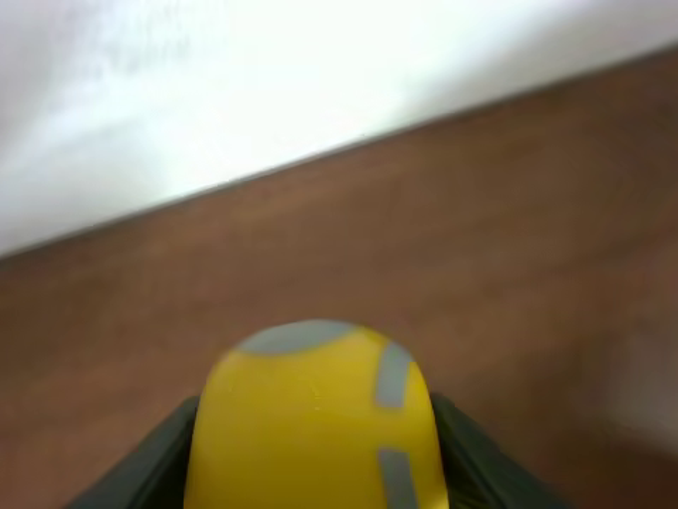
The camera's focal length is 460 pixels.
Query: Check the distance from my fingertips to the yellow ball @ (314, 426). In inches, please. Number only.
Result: 0.9
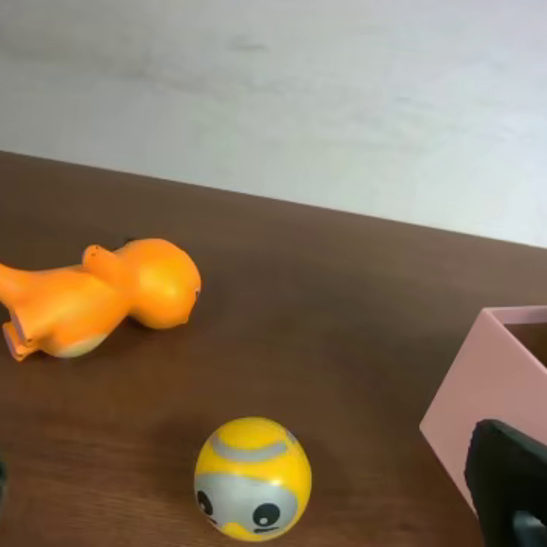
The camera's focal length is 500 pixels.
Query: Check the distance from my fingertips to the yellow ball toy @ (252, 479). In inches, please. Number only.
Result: 5.6
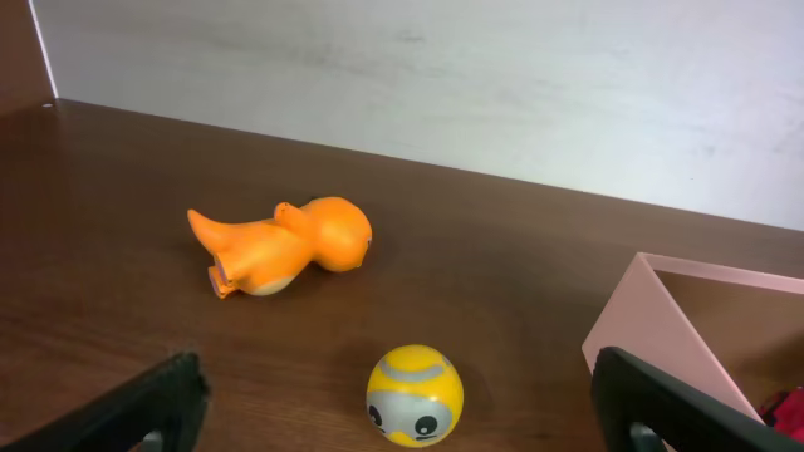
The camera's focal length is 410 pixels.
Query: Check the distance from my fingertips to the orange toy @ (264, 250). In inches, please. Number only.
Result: 9.3
